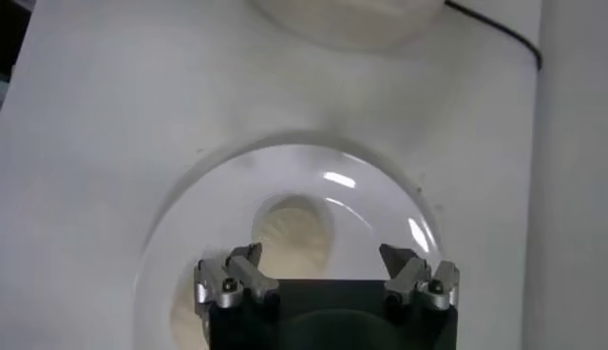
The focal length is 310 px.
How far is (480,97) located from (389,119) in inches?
5.11

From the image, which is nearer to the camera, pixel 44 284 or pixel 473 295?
pixel 44 284

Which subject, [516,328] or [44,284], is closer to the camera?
[44,284]

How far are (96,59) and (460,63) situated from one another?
1.394 feet

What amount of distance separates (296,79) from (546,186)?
33.5cm

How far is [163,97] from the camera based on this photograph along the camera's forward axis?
0.332m

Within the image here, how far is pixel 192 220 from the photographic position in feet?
1.012

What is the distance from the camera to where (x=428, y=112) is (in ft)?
1.252

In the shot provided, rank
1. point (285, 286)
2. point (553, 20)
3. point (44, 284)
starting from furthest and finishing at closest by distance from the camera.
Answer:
point (553, 20) → point (44, 284) → point (285, 286)

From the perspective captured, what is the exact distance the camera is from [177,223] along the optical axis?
0.303 metres

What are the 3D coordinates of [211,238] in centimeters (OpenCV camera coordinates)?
(-9.8, 6.3, 31.6)

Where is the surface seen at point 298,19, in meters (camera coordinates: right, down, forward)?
(-0.010, -0.185, 0.366)

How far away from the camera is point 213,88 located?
34.2 cm

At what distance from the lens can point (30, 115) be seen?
30.8cm

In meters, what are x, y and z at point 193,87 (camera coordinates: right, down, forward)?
(-0.125, -0.096, 0.339)

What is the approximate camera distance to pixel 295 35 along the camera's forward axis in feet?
1.196

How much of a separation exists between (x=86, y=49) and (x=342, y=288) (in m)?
0.355

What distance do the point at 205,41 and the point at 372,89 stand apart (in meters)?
0.200

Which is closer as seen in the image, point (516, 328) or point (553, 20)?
point (516, 328)

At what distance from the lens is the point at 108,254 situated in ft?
1.004

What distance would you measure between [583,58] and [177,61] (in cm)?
47.0

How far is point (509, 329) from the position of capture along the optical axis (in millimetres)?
368

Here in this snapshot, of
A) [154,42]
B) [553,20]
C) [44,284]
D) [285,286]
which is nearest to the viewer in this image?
[285,286]
